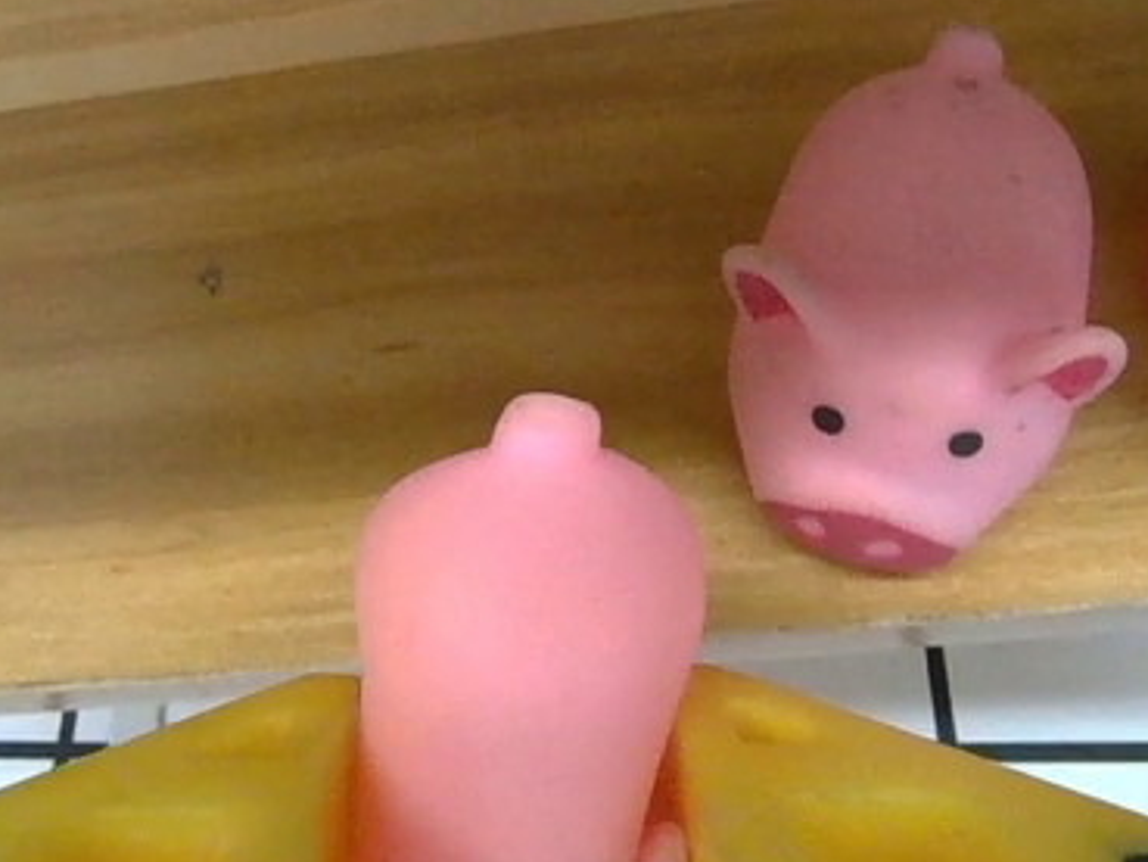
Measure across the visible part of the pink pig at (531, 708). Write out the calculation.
Physical size ≈ 2.1 cm
Edges: (361, 700), (678, 716)
Size in the image = √((678 - 361)² + (716 - 700)²) = 317 px
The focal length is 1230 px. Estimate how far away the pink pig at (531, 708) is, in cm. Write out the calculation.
Depth = focal length · physical size / size in the image = 1230 · 2.1 / 317 = 8.1 cm
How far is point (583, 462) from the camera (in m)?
0.086
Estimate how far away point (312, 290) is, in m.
0.146
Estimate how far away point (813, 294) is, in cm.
10.8
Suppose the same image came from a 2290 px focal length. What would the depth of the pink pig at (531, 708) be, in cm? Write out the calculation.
Depth = focal length · physical size / size in the image = 2290 · 2.1 / 317 = 15.2 cm
